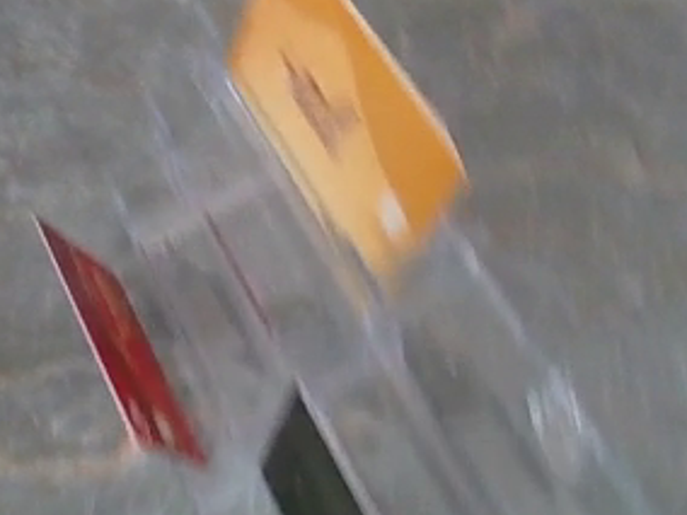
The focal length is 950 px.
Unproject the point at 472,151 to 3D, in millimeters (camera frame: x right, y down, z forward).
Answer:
(44, -36, 340)

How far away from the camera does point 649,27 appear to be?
0.347 m

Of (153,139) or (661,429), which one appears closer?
(661,429)

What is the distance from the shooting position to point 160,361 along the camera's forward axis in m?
0.326

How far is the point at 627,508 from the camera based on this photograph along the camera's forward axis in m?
0.280

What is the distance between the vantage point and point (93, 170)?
14.43 inches

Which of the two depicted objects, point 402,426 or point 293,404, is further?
point 402,426

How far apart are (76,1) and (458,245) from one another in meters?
0.201

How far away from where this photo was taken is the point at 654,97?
0.336 meters

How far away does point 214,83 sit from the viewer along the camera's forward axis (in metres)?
0.373

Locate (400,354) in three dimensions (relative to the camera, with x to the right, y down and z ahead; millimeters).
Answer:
(18, 32, 312)

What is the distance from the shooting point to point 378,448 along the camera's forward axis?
30.0cm

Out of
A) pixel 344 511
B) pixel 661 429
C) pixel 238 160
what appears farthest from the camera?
pixel 238 160

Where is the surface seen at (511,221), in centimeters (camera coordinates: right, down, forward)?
(5.5, -1.1, 32.6)

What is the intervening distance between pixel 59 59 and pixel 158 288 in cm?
12.0

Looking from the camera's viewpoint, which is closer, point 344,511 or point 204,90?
point 344,511

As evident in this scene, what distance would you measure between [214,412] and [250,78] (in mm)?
113

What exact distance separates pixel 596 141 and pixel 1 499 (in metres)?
0.238

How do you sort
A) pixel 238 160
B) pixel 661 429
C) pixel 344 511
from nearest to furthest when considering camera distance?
1. pixel 344 511
2. pixel 661 429
3. pixel 238 160

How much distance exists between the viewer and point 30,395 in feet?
1.083

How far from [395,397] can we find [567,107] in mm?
118

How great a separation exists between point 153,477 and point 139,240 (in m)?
0.091

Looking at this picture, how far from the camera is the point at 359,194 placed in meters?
0.239
